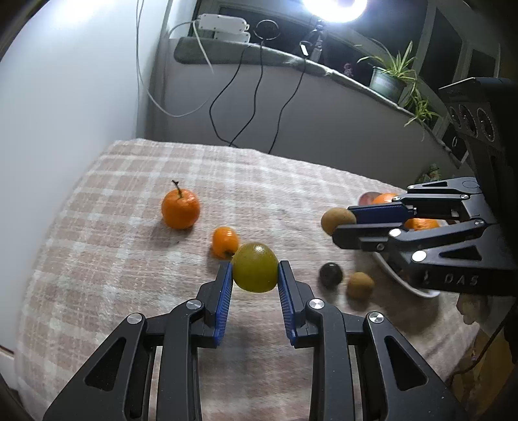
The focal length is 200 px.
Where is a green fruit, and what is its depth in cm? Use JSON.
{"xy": [254, 263], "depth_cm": 11.1}
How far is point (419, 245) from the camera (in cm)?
7.8
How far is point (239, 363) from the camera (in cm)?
10.7
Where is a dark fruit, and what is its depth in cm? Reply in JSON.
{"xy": [330, 274], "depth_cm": 16.3}
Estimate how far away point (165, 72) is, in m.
0.389
